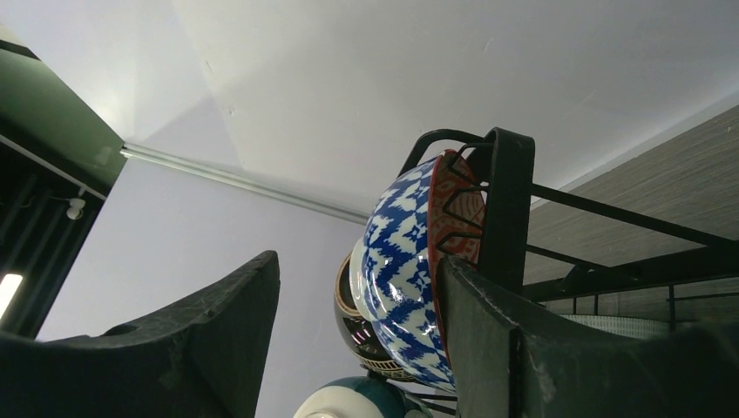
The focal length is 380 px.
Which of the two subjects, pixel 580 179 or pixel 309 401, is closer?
pixel 309 401

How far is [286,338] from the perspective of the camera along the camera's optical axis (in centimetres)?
93.7

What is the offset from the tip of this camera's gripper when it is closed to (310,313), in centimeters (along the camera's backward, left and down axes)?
(-81.0, 13.5, 23.7)

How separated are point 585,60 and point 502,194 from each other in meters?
0.30

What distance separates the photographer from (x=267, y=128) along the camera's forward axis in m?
0.69

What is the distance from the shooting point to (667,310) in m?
0.31

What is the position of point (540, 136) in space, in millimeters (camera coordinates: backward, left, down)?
(-498, -233, -103)

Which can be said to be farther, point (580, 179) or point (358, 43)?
point (580, 179)

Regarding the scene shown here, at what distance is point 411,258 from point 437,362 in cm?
4.0

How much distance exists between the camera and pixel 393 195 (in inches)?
6.19

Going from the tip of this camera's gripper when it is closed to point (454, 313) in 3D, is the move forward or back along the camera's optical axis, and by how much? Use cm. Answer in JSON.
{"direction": "back", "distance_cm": 3.2}

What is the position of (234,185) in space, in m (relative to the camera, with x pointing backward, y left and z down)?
(-0.993, 0.343, -0.074)

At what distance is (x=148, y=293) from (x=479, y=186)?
95.9cm

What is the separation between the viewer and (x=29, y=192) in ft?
6.46

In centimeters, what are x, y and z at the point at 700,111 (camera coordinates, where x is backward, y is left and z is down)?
(-37.6, -33.8, -10.4)

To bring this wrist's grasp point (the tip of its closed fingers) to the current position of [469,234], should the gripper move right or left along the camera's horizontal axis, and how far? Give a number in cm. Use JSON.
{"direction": "right", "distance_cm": 4.6}

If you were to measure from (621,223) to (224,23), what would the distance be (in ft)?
1.74

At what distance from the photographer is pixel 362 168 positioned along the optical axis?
0.74m

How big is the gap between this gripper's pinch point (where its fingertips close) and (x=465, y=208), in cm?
5.1

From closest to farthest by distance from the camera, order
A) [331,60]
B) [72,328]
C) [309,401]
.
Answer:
1. [309,401]
2. [331,60]
3. [72,328]

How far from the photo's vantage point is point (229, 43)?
0.49 meters

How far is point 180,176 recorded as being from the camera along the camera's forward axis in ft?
3.22

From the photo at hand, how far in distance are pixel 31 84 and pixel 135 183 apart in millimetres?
705

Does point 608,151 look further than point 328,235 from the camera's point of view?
No

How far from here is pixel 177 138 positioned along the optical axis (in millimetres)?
861

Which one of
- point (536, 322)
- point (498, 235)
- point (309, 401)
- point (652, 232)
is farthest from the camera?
point (652, 232)

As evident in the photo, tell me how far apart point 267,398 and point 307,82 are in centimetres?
74.5
